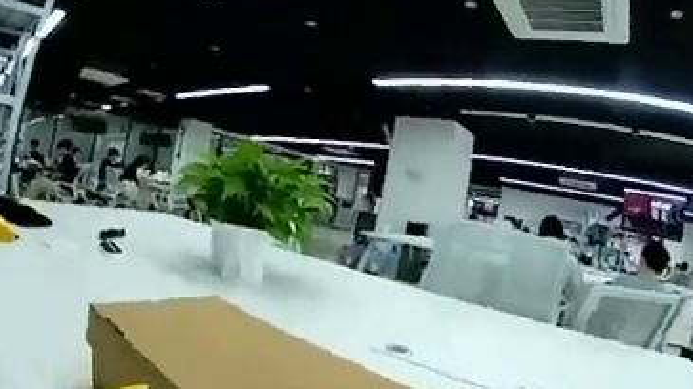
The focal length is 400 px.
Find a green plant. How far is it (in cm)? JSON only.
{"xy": [251, 187], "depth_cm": 88.9}
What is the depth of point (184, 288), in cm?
78.3
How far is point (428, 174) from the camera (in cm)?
490.8
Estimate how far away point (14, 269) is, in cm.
61.2
